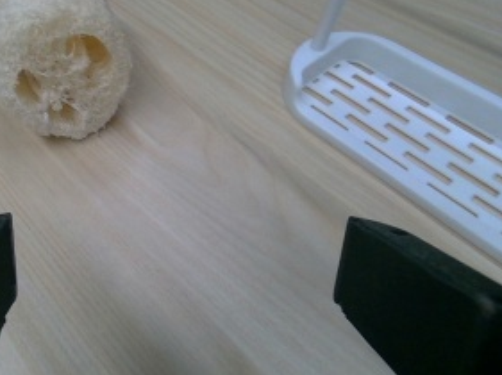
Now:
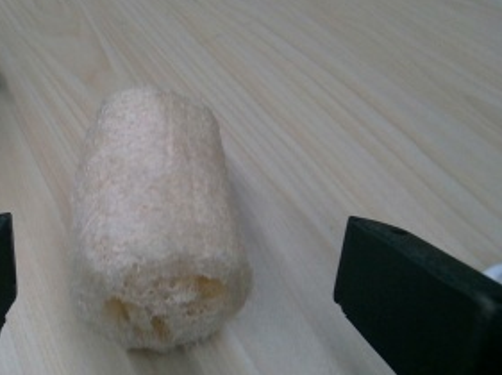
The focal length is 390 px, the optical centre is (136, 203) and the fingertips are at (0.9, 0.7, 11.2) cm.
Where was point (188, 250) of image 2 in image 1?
[70, 9]
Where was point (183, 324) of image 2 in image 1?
[86, 101]
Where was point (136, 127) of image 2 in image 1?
out of view
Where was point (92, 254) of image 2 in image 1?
out of view
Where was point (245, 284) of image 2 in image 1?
[123, 48]
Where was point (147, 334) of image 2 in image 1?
[60, 116]
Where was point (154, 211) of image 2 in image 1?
out of view
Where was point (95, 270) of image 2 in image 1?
[3, 41]
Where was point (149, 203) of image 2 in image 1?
out of view
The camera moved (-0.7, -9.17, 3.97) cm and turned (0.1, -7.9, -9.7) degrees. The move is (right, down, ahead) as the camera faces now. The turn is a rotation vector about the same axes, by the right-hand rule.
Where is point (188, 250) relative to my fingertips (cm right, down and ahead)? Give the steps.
Match in image 1: (70, 9)
Lens distortion: small
With the camera's turn undone = (70, 9) rotated by (-0.1, 7.9, 9.7) degrees = (157, 8)
Disparity in y = 8 - 250 = -242 px
Pixels from centre = 8 - 203 = -195 px
Depth = (focal length * move down - pixels from centre * move ahead) / disparity = (390 * (-9.17) - (-195) * 3.97) / (-242) = (-3576.3 - (-774.15)) / (-242) = -2802.15 / (-242) = 11.6 cm
Right of the camera = (x - centre x) * depth / focal length = (188 - 136) * 11.6 / 390 = 1.5 cm
Down from the camera = (y - centre y) * depth / focal length = (250 - 203) * 11.6 / 390 = 1.4 cm
From the fingertips = (right, down, depth) - fingertips = (1.5, 1.4, 11.6) - (0.9, 0.7, 11.2) = (0.6, 0.7, 0.4) cm
Between the fingers? yes
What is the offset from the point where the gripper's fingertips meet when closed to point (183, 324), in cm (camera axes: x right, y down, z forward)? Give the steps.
Match in image 1: (86, 101)
Lens distortion: small
With the camera's turn undone = (86, 101) rotated by (-0.1, 7.9, 9.7) degrees = (158, 100)
Disparity in y = 100 - 324 = -224 px
Pixels from centre = 100 - 203 = -103 px
Depth = (focal length * move down - pixels from centre * move ahead) / disparity = (390 * (-9.17) - (-103) * 3.97) / (-224) = (-3576.3 - (-408.91)) / (-224) = -3167.39 / (-224) = 14.1 cm
Right of the camera = (x - centre x) * depth / focal length = (183 - 136) * 14.1 / 390 = 1.7 cm
Down from the camera = (y - centre y) * depth / focal length = (324 - 203) * 14.1 / 390 = 4.4 cm
From the fingertips = (right, down, depth) - fingertips = (1.7, 4.4, 14.1) - (0.9, 0.7, 11.2) = (0.8, 3.7, 2.9) cm
Between the fingers? no
